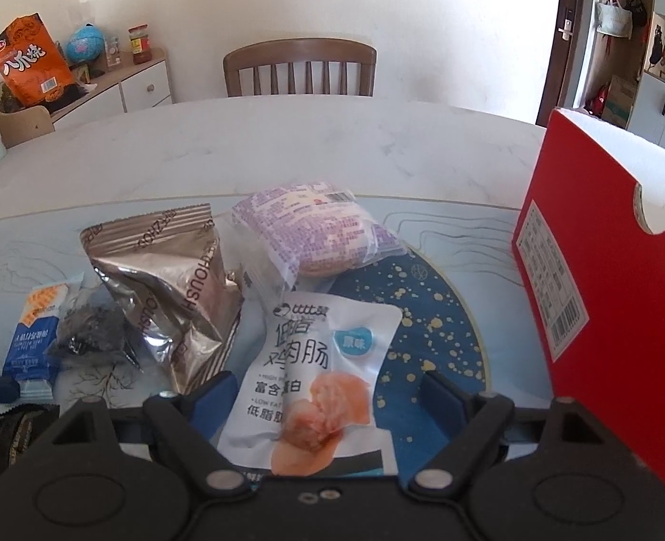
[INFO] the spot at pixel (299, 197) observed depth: 20.4 centimeters
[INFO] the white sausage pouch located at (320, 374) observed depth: 14.8 centimeters
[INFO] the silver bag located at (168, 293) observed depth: 14.4 centimeters
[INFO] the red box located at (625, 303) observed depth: 10.6 centimeters
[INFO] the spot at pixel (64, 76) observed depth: 51.4 centimeters
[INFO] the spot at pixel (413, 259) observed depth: 22.6 centimeters
